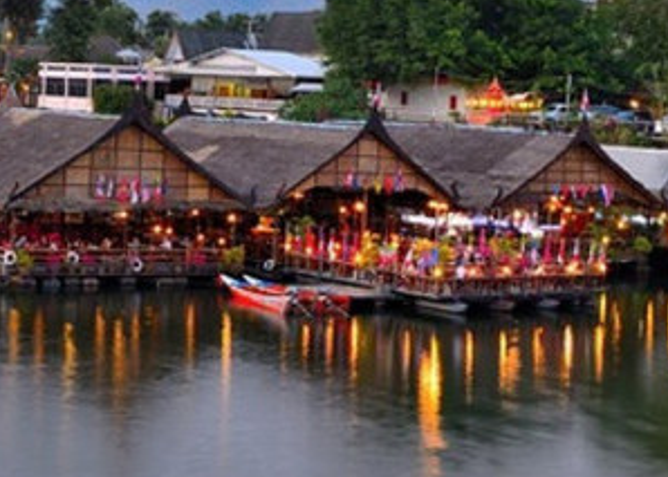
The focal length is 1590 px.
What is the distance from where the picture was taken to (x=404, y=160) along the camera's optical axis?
52.7m

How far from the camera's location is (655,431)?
3376cm

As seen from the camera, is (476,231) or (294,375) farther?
(476,231)

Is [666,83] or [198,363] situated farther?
[666,83]

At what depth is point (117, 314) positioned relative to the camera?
45506mm

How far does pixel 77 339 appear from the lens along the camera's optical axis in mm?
41708

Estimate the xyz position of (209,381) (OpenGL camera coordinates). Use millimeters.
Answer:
(-2831, -3263, -37031)

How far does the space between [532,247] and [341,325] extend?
30.9 ft

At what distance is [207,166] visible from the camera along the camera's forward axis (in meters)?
57.9

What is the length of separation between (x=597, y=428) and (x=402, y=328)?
11.8 metres

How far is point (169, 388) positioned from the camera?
1424 inches

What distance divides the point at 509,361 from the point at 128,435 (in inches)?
486

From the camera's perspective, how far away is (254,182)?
177 feet

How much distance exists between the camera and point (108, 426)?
106 feet

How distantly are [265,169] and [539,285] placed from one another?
11305 millimetres

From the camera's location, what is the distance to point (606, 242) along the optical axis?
54.6 m

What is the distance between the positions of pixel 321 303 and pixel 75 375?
11.2 meters

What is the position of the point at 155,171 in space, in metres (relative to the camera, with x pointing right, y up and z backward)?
(-5.70, 2.17, -51.36)

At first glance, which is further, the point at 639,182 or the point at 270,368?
the point at 639,182

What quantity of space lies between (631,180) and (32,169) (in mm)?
20486

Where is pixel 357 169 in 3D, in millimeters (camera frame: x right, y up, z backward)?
(779, 2298, -52711)

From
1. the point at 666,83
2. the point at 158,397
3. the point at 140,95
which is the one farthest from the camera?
the point at 666,83

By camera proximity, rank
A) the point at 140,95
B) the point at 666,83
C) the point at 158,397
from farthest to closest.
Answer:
the point at 666,83 → the point at 140,95 → the point at 158,397
